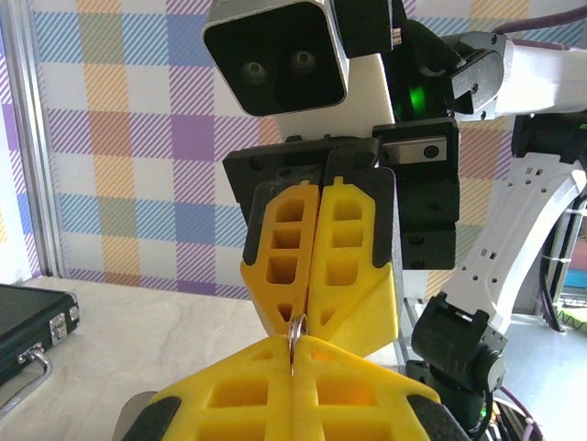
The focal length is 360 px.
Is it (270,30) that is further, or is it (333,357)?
(270,30)

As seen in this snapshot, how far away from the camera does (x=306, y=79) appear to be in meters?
0.122

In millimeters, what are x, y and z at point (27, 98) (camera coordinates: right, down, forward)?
(-510, -240, 698)

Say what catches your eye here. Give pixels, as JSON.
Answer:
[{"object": "thin round silver metal keyring", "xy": [294, 337]}]

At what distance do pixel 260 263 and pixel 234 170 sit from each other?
5.8 centimetres

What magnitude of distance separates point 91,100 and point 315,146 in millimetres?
722

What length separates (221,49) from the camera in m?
0.115

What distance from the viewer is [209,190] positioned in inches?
28.79

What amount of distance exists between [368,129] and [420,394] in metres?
0.120

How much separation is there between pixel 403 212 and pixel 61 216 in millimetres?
838

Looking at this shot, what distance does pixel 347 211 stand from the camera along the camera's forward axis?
12.8cm

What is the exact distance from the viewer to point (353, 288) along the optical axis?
106 millimetres

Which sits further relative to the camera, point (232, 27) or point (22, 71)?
point (22, 71)

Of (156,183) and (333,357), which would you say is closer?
(333,357)

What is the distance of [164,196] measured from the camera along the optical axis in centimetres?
74.8

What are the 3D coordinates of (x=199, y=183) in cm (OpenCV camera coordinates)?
(-18.0, -7.8, 73.0)

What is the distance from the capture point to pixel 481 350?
14.18 inches

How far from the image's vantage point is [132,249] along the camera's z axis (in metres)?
0.791
